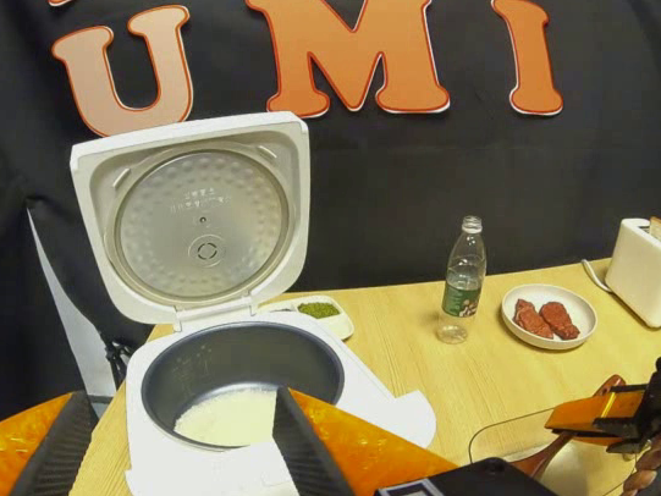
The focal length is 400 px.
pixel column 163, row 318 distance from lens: 17.5 inches
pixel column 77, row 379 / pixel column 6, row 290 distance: 19.5 inches
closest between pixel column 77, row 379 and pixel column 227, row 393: pixel column 227, row 393
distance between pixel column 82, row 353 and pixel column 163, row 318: 34.4 inches
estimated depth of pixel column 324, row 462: 3.9 inches
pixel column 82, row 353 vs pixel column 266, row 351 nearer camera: pixel column 266, row 351
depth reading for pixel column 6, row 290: 26.8 inches
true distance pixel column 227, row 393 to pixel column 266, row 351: 3.5 inches
